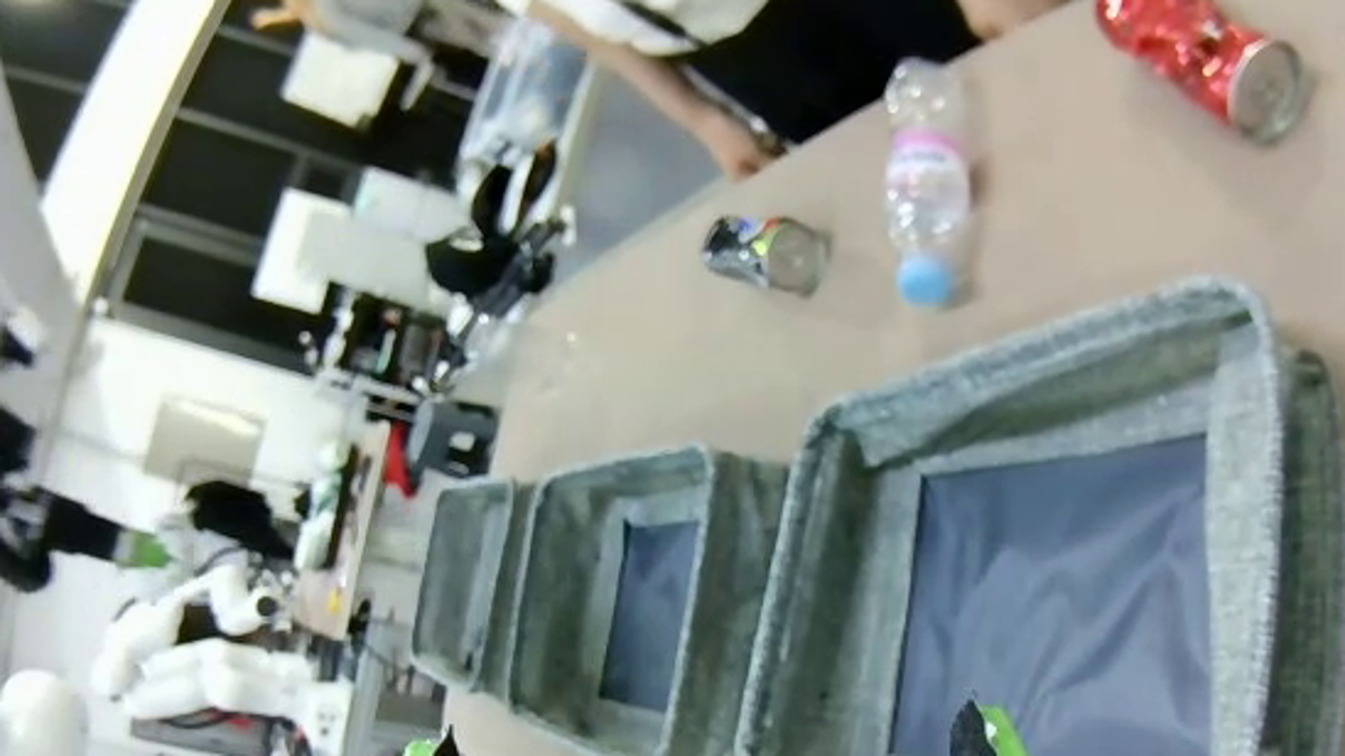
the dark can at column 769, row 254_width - 4.9cm
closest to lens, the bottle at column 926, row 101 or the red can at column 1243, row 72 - the red can
